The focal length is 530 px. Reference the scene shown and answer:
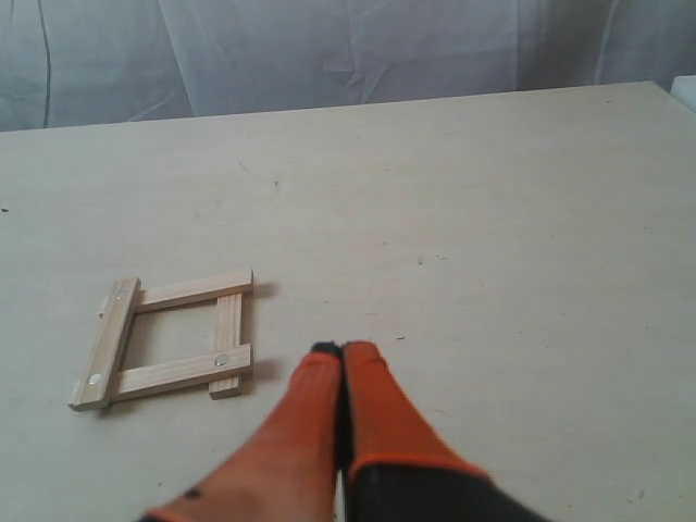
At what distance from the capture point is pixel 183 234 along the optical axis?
0.474m

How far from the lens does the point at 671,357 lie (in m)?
0.327

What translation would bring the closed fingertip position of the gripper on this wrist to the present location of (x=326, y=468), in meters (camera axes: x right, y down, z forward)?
(-0.002, -0.002, -0.049)

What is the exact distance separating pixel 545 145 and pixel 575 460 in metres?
0.352

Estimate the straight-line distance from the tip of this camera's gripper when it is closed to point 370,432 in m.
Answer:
0.040

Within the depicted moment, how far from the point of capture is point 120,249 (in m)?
0.462

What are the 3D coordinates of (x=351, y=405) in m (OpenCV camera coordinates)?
(0.001, 0.029, 0.094)

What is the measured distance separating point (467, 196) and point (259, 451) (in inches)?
17.06

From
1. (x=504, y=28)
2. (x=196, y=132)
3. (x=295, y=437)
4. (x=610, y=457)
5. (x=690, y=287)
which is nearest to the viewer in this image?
(x=295, y=437)

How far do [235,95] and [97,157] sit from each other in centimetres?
25.3

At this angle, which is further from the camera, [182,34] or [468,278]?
[182,34]

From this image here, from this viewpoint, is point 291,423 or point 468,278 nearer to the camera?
point 291,423

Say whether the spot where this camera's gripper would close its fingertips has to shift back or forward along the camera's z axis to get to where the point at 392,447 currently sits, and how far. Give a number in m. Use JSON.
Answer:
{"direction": "back", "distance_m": 0.044}

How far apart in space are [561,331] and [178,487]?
0.247 m

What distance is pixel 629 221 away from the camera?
1.432 ft

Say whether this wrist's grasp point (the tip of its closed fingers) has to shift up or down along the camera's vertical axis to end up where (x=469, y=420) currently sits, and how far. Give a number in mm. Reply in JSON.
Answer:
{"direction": "down", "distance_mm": 70}

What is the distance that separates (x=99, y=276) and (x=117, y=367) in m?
0.118

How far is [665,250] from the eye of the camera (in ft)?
1.326

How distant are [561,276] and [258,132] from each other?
1.261 feet

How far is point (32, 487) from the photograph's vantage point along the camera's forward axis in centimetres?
29.2

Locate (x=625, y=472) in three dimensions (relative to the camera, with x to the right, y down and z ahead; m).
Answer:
(0.141, 0.117, 0.273)

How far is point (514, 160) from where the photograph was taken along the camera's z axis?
20.80 inches

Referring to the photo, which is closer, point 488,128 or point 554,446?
point 554,446

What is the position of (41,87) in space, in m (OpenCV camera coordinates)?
(-0.454, -0.227, 0.807)

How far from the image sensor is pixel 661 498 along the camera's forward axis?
261 mm

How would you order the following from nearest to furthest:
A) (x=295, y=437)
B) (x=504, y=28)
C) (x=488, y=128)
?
1. (x=295, y=437)
2. (x=488, y=128)
3. (x=504, y=28)

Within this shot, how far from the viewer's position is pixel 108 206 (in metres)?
0.522
